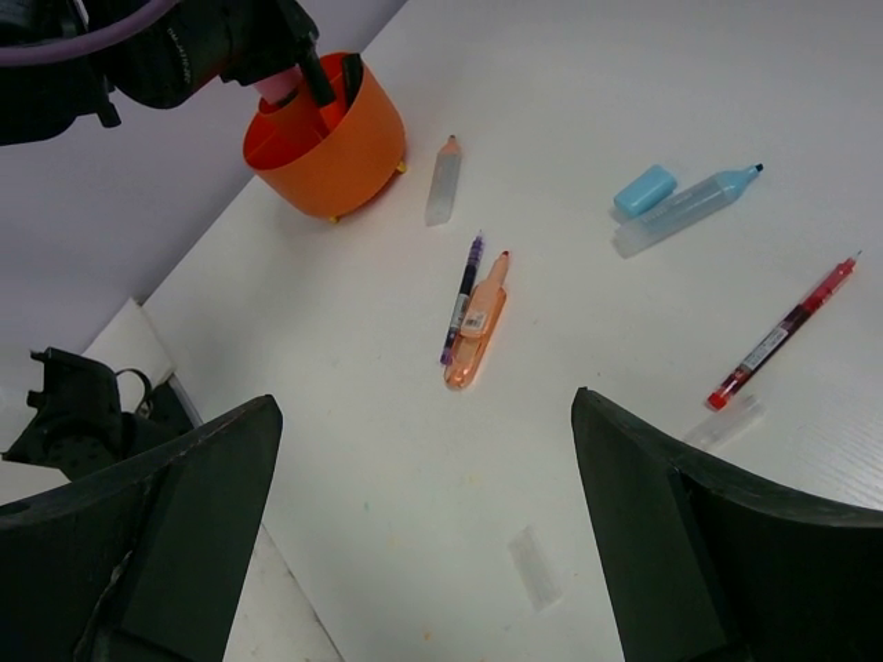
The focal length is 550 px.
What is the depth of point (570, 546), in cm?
31.5
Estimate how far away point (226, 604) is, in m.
0.113
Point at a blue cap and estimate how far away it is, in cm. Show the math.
Position in the image: (657, 182)
Opposite edges: (620, 212), (670, 172)
Span in the image = sqrt((670 - 620)^2 + (212 - 172)^2) = 64 px
Physical span ≈ 4.3 cm
Depth = focal length * physical span / span in the image = 550 * 4.3 / 64 = 37.0 cm
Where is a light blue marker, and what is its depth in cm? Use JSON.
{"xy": [725, 186], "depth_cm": 35.9}
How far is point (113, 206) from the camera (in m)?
0.638
